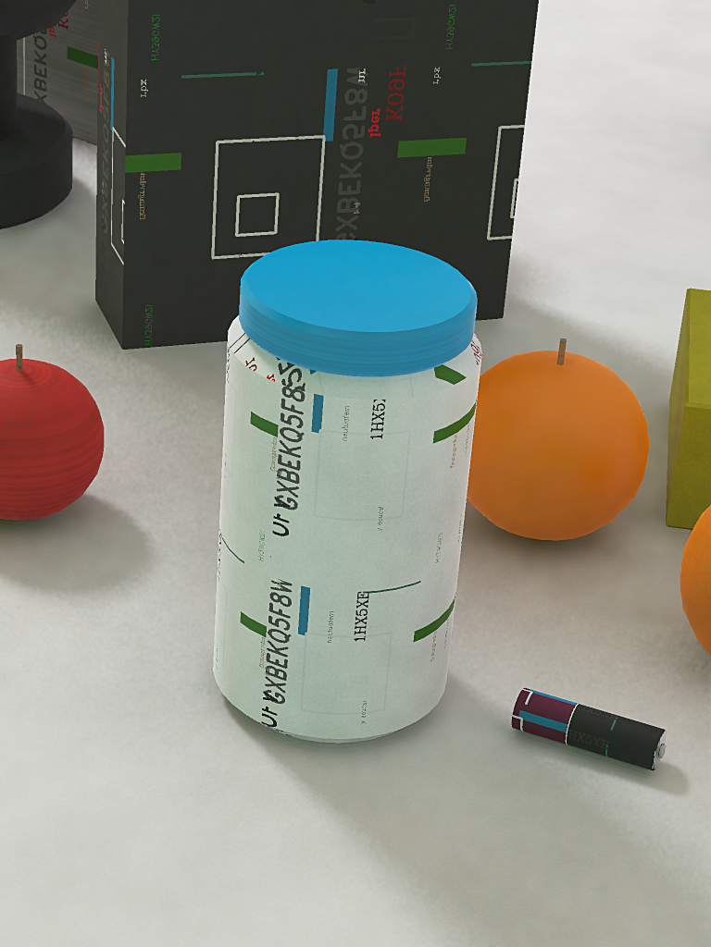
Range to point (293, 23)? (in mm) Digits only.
907
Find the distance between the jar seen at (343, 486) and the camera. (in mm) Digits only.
653
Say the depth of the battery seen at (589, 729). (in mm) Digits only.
704
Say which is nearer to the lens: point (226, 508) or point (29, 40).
point (226, 508)
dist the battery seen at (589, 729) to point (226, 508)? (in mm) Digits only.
141
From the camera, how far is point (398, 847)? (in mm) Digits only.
661
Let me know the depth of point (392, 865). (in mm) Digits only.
654
